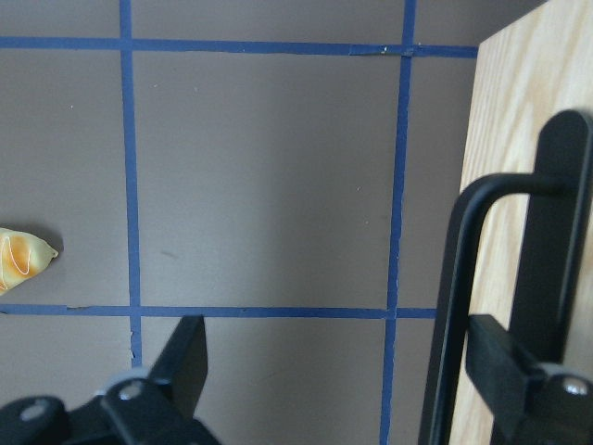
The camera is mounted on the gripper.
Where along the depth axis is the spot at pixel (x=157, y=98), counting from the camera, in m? 0.378m.
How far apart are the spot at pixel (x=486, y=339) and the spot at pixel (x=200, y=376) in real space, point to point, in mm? 88mm.
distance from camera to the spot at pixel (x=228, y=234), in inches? 15.6in.
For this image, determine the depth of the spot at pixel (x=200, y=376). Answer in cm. 13.6cm.
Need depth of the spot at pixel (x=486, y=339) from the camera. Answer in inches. 5.0in.
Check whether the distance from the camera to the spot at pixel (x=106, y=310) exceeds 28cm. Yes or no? Yes.
